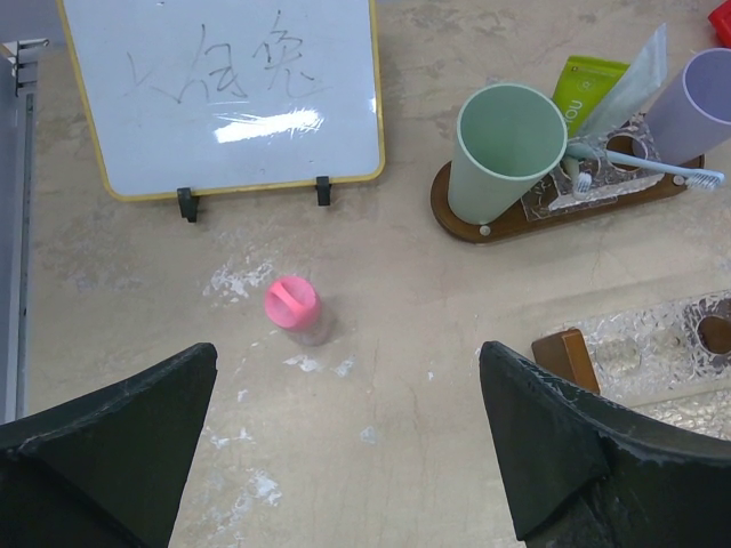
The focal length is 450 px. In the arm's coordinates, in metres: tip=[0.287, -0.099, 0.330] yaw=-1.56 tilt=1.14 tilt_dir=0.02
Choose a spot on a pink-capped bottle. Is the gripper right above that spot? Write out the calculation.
Pink-capped bottle: pixel (292, 305)
Spot straight below the gripper: (366, 397)
Gap right in the picture ≈ -0.052 m
Gap up in the picture ≈ 0.061 m
Picture right, in the arm's axes = (cos(yaw), sin(yaw)) = (cos(-1.56), sin(-1.56)) = (0.011, -1.000)
Picture up, in the arm's axes = (-sin(yaw), cos(yaw)) = (1.000, 0.011)
Move = gap right · picture right + gap up · picture up = -0.052 · (0.011, -1.000) + 0.061 · (1.000, 0.011) = (0.060, 0.053) m
New position = tip + move = (0.287, -0.099) + (0.060, 0.053) = (0.347, -0.046) m
Distance to move = √(0.060² + 0.053²) = 0.080 m
Lined up (within 0.02 m)? 0.080 ≥ 0.02, so no
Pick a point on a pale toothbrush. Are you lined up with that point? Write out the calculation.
Pale toothbrush: pixel (706, 179)
Spot straight below the gripper: (366, 397)
Gap right in the picture ≈ 0.269 m
Gap up in the picture ≈ 0.155 m
Picture right, in the arm's axes = (cos(yaw), sin(yaw)) = (cos(-1.56), sin(-1.56)) = (0.011, -1.000)
Picture up, in the arm's axes = (-sin(yaw), cos(yaw)) = (1.000, 0.011)
Move = gap right · picture right + gap up · picture up = 0.269 · (0.011, -1.000) + 0.155 · (1.000, 0.011) = (0.158, -0.267) m
New position = tip + move = (0.287, -0.099) + (0.158, -0.267) = (0.445, -0.366) m
Distance to move = √(0.158² + (-0.267)²) = 0.310 m
Lined up (within 0.02 m)? 0.310 ≥ 0.02, so no
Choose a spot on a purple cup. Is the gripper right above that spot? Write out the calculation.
Purple cup: pixel (689, 119)
Spot straight below the gripper: (366, 397)
Gap right in the picture ≈ 0.292 m
Gap up in the picture ≈ 0.233 m
Picture right, in the arm's axes = (cos(yaw), sin(yaw)) = (cos(-1.56), sin(-1.56)) = (0.011, -1.000)
Picture up, in the arm's axes = (-sin(yaw), cos(yaw)) = (1.000, 0.011)
Move = gap right · picture right + gap up · picture up = 0.292 · (0.011, -1.000) + 0.233 · (1.000, 0.011) = (0.236, -0.289) m
New position = tip + move = (0.287, -0.099) + (0.236, -0.289) = (0.523, -0.388) m
Distance to move = √(0.236² + (-0.289)²) = 0.373 m
Lined up (within 0.02 m)? 0.373 ≥ 0.02, so no
